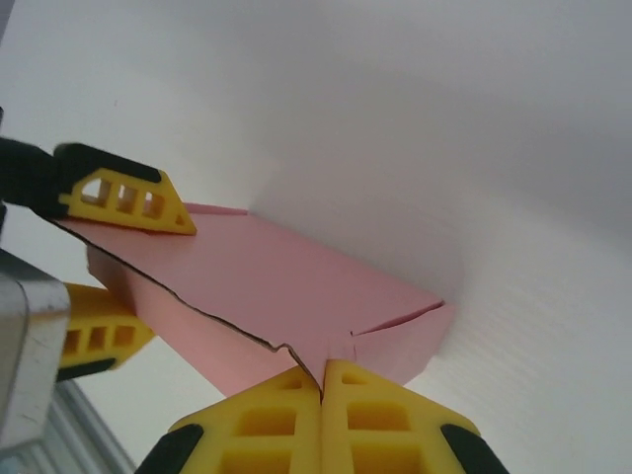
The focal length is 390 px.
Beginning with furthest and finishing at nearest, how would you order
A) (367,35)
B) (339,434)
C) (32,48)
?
1. (32,48)
2. (367,35)
3. (339,434)

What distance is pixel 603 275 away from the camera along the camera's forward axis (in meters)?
0.173

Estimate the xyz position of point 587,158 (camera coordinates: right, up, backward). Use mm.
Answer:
(126, 37, -180)

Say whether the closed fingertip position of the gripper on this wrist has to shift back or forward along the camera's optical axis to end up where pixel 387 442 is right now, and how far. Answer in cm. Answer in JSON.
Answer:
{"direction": "back", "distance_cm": 3.5}

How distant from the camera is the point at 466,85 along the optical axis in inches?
8.24

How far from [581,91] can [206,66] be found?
25.7cm

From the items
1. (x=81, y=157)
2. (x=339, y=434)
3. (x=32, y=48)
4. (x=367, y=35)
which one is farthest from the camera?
(x=32, y=48)

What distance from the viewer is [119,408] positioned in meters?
0.322

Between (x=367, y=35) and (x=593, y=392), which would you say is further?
(x=367, y=35)

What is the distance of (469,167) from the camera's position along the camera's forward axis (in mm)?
205

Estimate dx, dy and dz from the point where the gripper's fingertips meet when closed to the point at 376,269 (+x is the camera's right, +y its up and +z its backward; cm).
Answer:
(3.2, 1.7, -12.7)

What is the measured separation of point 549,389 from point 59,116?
492mm

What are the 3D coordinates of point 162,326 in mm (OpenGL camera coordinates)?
(-60, -35, -148)

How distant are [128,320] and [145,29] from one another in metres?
0.303

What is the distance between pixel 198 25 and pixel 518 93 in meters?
0.256

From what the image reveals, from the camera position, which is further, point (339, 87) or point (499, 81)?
point (339, 87)

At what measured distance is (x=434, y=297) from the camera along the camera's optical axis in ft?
0.649

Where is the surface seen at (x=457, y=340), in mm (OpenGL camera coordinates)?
(72, -54, -200)

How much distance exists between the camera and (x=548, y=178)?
0.187 meters

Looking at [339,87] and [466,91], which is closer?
[466,91]

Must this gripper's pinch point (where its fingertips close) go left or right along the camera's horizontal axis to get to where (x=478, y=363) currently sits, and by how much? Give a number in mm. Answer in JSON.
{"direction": "right", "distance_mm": 80}

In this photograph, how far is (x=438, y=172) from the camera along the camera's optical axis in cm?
21.2

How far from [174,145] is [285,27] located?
0.423 ft

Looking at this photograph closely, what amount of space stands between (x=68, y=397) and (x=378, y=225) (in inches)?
13.36

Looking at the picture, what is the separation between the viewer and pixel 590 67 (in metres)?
0.182

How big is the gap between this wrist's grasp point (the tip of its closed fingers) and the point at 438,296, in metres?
0.129

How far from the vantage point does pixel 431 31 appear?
0.727ft
